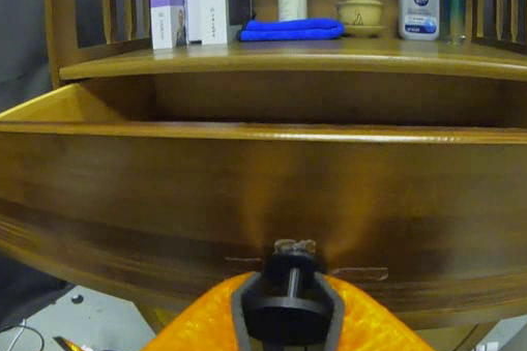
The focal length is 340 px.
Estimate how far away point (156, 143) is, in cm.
13.2
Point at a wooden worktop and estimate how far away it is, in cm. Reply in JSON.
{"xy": [330, 61], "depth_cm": 25.2}
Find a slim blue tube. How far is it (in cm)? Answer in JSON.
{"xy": [454, 3], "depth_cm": 43.3}
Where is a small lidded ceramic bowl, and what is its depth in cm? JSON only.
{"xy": [360, 11], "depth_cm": 45.4}
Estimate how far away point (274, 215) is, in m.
0.14
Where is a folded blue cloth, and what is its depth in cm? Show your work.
Location: (292, 31)
Edges: (241, 31), (344, 29)
Span in the image = √((344 − 241)² + (31 − 29)²) = 103 px
Physical span ≈ 13.3 cm
Distance = focal length × physical span / span in the image = 340 × 13.3 / 103 = 43.9 cm
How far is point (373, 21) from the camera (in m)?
0.46
